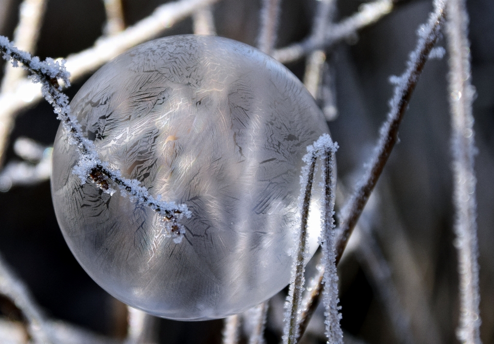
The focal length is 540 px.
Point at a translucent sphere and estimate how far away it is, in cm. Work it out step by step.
Location: (195, 162)
Edge pixels: (166, 317), (214, 37)
Span in pixels = √((214 - 166)² + (317 - 37)²) = 284 px
True span ≈ 4.3 cm
Distance = focal length · true span / span in pixels = 540 · 4.3 / 284 = 8.2 cm
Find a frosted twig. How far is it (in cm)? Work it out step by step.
Location: (384, 139)
Edge pixels: (299, 334), (443, 2)
Span in pixels = √((443 - 299)² + (334 - 2)²) = 362 px
True span ≈ 6.2 cm
Distance = focal length · true span / span in pixels = 540 · 6.2 / 362 = 9.2 cm
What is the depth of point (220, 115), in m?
0.081
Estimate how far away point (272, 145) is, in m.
0.082
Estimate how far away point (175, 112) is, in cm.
8.1
